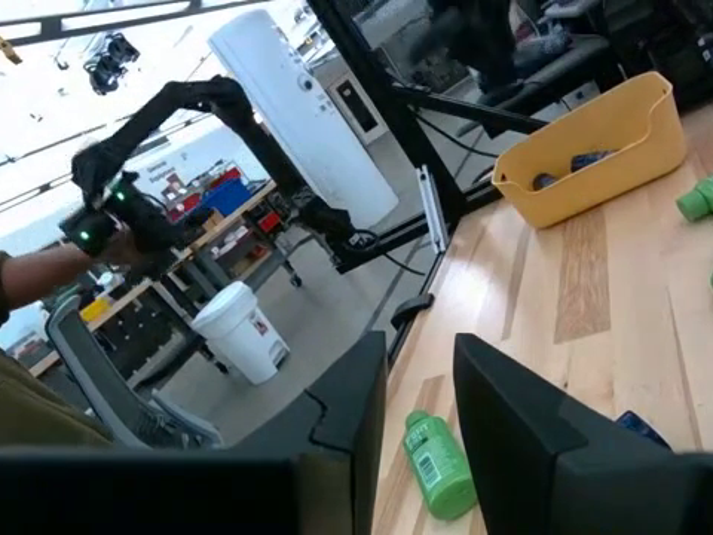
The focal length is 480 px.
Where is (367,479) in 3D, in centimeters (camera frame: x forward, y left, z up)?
(7.4, -0.2, -3.3)

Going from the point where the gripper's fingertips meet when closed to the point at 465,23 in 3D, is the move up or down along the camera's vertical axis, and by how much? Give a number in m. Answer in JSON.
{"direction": "up", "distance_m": 0.252}

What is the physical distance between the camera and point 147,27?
13.872 feet

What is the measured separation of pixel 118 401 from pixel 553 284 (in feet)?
3.35

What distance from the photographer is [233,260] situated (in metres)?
4.04

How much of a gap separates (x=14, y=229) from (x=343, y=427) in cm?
475.3

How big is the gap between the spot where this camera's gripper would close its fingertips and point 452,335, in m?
0.41

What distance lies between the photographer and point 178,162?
13.159 ft

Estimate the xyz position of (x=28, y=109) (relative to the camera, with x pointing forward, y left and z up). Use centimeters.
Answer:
(392.0, 257.9, 124.7)

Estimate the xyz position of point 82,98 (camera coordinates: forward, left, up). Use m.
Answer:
(4.121, 2.275, 1.402)

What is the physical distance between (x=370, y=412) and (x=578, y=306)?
385mm

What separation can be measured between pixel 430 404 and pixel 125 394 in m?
0.95

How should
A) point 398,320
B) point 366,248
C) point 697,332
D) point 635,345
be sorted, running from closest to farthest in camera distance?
point 697,332
point 635,345
point 398,320
point 366,248

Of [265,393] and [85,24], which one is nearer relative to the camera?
[265,393]

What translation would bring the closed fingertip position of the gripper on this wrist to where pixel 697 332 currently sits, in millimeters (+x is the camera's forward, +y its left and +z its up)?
(199, -210, -23)

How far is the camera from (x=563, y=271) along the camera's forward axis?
0.47 meters

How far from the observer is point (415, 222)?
896 mm

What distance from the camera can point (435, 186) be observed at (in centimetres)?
79.7

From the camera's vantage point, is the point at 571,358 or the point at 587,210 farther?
the point at 587,210

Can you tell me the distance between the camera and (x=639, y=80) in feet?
1.85

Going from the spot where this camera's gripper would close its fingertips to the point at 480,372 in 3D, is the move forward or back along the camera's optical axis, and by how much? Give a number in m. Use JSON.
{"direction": "back", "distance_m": 0.024}

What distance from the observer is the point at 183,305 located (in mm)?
3446

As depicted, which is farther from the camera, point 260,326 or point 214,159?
point 214,159

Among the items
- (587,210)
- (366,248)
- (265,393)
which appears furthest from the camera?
(265,393)

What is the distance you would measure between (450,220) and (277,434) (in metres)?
0.77

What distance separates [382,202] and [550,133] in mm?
3642

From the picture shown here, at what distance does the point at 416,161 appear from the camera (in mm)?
789
